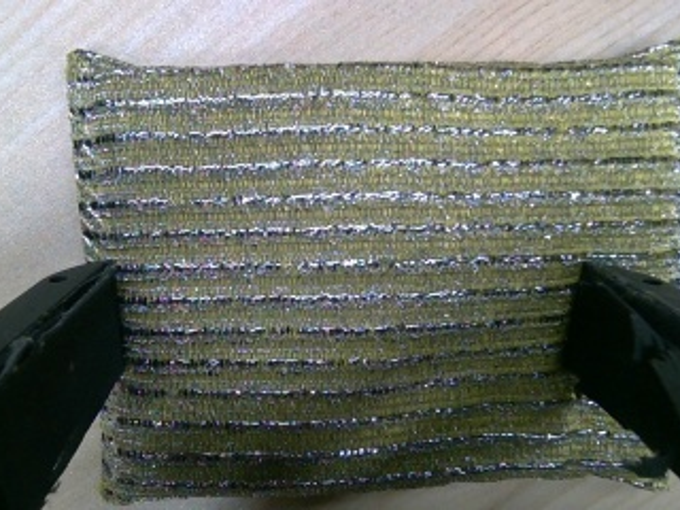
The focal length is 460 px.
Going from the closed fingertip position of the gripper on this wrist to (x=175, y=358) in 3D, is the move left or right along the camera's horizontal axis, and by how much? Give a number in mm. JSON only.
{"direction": "left", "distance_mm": 32}

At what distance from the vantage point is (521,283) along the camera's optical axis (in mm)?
90

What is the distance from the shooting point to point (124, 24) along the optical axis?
98mm

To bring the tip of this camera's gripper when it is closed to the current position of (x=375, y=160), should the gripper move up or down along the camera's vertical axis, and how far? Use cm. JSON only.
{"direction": "up", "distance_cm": 2.5}

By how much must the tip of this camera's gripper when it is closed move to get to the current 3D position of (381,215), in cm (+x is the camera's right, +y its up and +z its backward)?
(0.7, 1.5, 2.8)

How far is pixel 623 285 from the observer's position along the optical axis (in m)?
0.080

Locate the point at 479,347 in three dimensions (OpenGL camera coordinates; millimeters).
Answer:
(26, -18, -90)

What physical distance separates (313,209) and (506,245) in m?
0.037

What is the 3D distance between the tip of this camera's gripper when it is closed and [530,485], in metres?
0.068

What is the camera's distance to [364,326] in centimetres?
8.7

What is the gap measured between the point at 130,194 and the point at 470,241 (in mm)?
64

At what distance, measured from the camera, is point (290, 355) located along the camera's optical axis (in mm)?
86

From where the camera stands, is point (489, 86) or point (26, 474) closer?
point (26, 474)

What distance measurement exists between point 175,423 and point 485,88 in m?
0.086

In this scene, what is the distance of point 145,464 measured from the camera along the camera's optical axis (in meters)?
0.086

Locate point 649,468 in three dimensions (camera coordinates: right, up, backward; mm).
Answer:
(62, -43, -97)

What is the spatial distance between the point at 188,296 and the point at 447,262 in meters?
0.049

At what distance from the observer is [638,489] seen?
10.5 cm

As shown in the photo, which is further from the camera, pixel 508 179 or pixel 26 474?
pixel 508 179

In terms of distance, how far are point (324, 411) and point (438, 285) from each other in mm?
32

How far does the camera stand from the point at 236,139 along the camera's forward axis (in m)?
0.084

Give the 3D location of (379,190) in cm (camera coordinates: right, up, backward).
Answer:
(0.7, 1.2, -8.6)

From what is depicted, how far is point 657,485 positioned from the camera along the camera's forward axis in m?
0.099

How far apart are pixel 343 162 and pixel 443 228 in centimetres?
2.2

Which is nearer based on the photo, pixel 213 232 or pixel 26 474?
pixel 26 474
